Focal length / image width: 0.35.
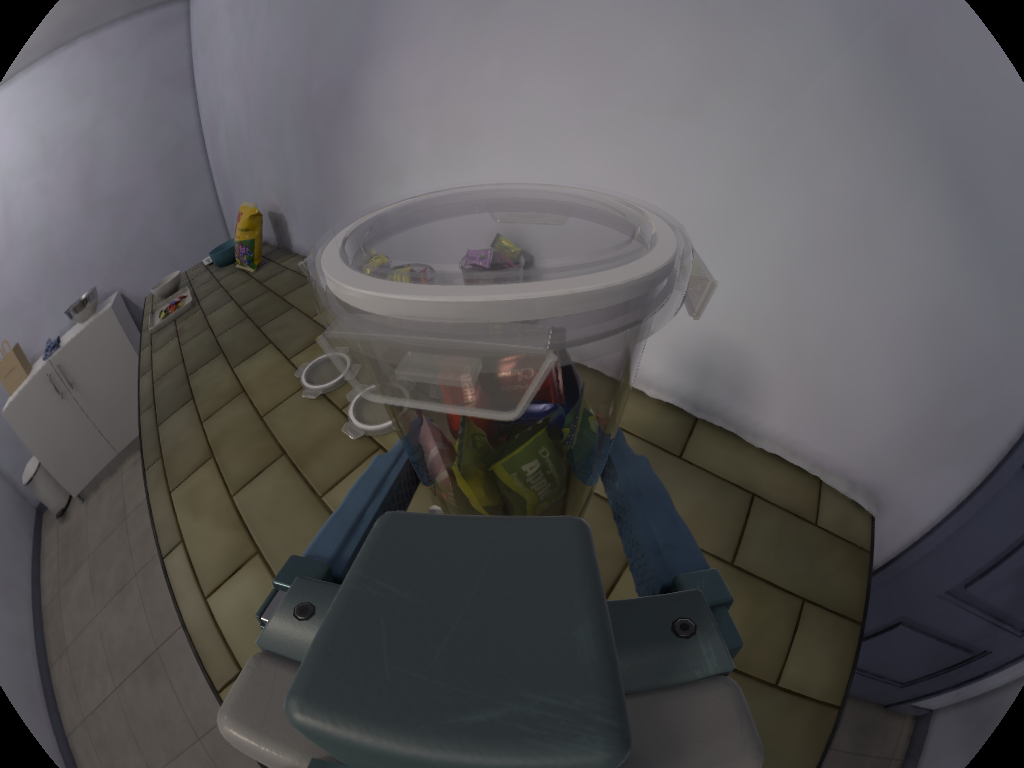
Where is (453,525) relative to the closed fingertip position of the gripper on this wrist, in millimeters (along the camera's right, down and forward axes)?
(-8, -5, -121)

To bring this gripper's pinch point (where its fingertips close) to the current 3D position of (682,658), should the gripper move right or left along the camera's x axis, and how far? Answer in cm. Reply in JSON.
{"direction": "right", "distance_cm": 2.7}

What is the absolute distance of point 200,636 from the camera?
0.675ft

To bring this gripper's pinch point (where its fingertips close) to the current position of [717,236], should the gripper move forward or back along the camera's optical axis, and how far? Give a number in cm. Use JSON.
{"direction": "forward", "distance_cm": 12.7}

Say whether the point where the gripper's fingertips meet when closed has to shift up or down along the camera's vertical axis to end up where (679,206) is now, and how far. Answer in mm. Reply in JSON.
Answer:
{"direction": "up", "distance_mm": 202}

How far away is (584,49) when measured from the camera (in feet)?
0.808

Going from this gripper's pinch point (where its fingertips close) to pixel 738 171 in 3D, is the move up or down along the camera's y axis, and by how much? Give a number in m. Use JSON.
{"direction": "up", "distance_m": 0.219}

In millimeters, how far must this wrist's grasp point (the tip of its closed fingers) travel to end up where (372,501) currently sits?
80

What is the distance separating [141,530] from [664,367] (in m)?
2.135

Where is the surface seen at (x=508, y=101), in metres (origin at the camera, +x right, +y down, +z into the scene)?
(-0.004, -0.336, 0.334)

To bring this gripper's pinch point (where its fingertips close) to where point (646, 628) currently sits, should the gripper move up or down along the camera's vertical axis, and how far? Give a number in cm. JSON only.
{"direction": "down", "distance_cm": 1.7}

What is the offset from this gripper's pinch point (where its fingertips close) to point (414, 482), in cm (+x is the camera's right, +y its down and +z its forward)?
(-3.8, 1.4, -3.5)

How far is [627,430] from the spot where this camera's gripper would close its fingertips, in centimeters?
28.8

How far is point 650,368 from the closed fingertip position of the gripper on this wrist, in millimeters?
330

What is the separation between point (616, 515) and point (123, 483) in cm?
248.8

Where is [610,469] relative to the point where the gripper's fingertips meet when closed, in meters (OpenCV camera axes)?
(0.035, 0.007, -0.044)

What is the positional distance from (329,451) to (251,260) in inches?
37.74

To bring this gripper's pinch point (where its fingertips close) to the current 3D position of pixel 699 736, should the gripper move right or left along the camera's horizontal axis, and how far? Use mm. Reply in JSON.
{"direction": "right", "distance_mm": 25}

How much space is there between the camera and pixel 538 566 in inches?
1.50

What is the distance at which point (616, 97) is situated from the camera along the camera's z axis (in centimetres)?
26.6
